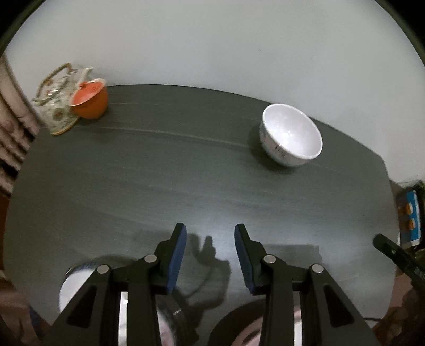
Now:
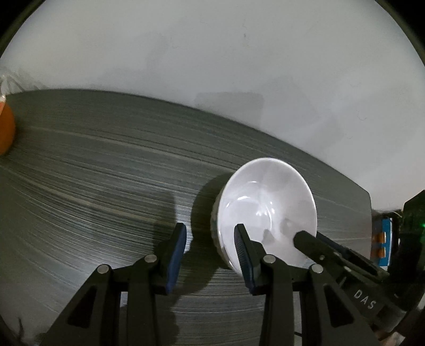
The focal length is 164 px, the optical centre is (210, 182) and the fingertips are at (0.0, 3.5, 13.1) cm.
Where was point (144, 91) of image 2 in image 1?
[201, 83]
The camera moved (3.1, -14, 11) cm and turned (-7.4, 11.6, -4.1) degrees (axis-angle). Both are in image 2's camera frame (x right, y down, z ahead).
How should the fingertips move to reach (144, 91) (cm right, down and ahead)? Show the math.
In image 1: (201, 83)
Lens distortion: too large to triangulate
Depth ≈ 17.3 cm
Right of the camera ≈ -8.5 cm
Down from the camera ≈ -11.7 cm
From the fingertips = (right, down, depth) − fingertips = (-8.5, -11.7, 17.3) − (0.0, 3.5, 13.1) = (-8.5, -15.2, 4.2) cm
Between the fingers? no
